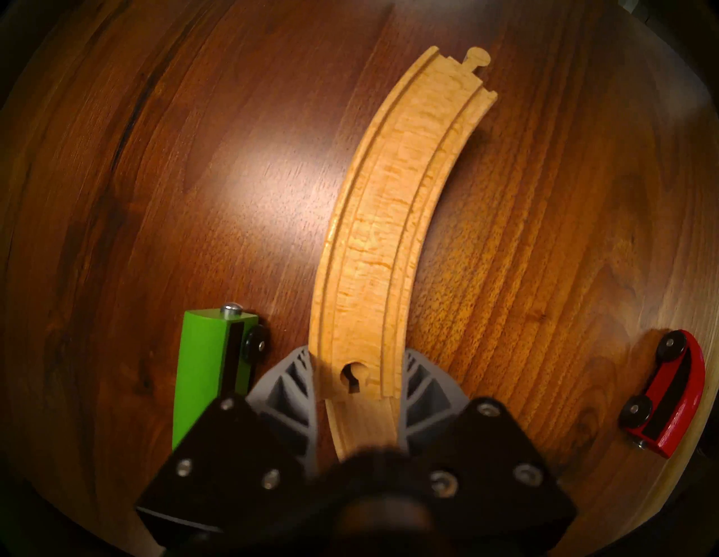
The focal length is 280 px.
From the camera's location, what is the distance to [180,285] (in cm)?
14.7

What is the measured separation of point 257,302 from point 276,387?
62mm

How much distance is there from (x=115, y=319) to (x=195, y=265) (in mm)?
72

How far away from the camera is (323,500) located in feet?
0.161

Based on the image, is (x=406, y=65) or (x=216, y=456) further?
(x=406, y=65)

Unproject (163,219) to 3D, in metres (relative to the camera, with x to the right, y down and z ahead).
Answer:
(-0.117, -0.036, 0.151)

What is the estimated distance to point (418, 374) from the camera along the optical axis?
102 mm

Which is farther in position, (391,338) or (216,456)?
(391,338)

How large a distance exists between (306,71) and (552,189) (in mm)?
154

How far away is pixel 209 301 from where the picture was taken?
14.5cm

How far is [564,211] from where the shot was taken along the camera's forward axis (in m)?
0.130

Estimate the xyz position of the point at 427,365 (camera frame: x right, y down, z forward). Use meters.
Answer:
(0.026, 0.033, 0.103)

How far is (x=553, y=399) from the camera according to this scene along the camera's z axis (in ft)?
0.410

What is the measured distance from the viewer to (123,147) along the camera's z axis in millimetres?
159

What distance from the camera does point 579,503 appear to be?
0.118m

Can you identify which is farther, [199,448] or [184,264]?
[184,264]

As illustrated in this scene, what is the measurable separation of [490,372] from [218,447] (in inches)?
4.75

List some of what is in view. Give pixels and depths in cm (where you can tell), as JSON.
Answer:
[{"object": "boxy green car", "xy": [207, 365], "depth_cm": 10.5}, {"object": "glossy red car", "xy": [674, 393]}]
